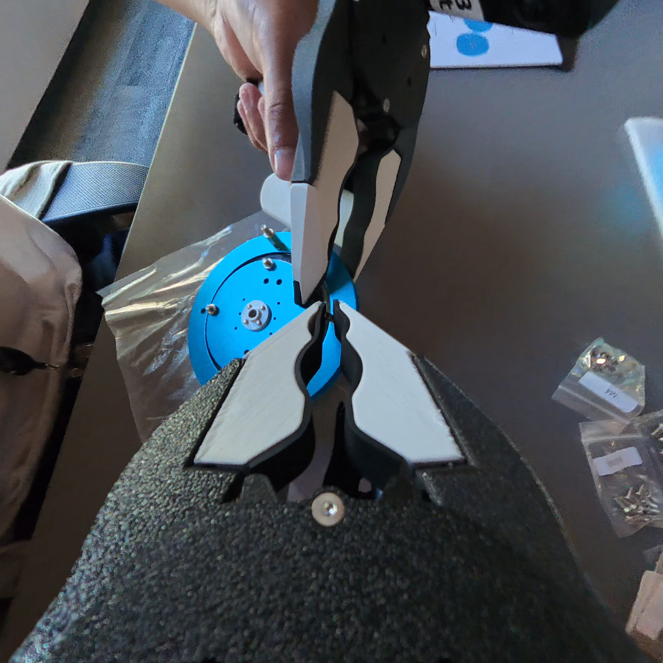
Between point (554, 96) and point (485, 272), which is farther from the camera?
point (554, 96)

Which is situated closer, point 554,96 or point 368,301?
point 368,301

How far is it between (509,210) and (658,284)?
0.394 ft

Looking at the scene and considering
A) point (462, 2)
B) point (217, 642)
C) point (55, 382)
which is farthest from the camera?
point (55, 382)

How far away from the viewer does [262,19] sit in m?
0.134

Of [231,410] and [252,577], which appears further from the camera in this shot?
[231,410]

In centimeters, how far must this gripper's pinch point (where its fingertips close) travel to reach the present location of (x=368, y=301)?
6.9

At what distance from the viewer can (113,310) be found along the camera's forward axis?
0.715 ft

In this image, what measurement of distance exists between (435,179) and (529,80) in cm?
15.7

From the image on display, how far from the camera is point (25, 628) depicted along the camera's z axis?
0.162 meters

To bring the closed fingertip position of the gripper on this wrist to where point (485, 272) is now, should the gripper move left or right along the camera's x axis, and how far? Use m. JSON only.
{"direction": "right", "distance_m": 0.121}

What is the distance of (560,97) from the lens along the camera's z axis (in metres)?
0.267

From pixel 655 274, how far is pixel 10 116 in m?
2.056

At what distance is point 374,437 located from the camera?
6.9cm

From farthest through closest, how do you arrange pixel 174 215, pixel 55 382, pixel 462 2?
1. pixel 55 382
2. pixel 174 215
3. pixel 462 2

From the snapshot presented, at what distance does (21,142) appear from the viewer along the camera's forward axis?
128.1cm

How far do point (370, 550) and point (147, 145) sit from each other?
1.729m

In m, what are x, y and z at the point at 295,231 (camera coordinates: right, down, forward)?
(-0.019, -0.052, 0.146)

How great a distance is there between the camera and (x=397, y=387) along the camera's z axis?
0.272ft

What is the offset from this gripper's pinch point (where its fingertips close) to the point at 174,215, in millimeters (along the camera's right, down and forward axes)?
(-136, -86, 90)

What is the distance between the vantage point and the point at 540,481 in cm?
17.4

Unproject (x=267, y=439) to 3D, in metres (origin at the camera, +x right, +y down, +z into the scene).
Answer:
(-0.016, 0.026, 0.068)

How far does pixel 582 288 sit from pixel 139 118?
1.836 meters

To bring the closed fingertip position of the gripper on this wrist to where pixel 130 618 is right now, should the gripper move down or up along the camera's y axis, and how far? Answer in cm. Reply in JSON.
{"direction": "down", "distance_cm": 5.6}

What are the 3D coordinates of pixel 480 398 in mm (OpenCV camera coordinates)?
(102, 46, 191)

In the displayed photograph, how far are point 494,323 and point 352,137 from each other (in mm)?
158

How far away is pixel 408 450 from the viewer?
66 millimetres
